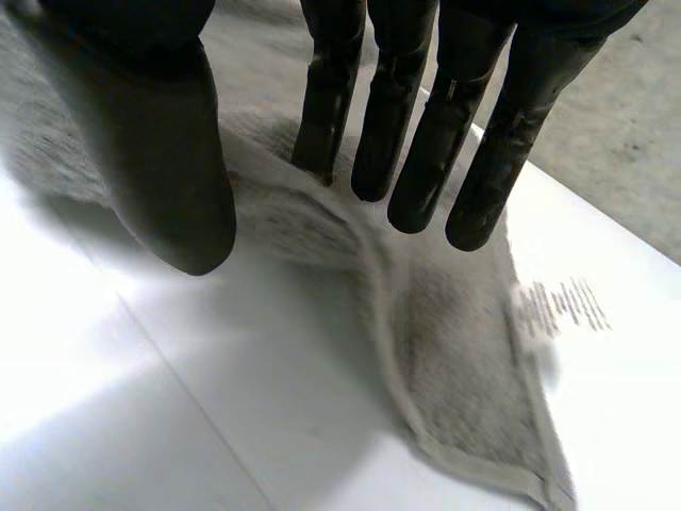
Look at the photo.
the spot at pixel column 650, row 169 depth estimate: 47.9 centimeters.
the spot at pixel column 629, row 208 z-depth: 49.9 centimeters.
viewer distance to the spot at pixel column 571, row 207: 48.6 centimeters.
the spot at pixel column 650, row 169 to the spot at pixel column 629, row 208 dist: 4.8 centimeters.
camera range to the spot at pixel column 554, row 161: 53.6 centimeters.
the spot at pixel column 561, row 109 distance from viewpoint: 51.8 centimeters.
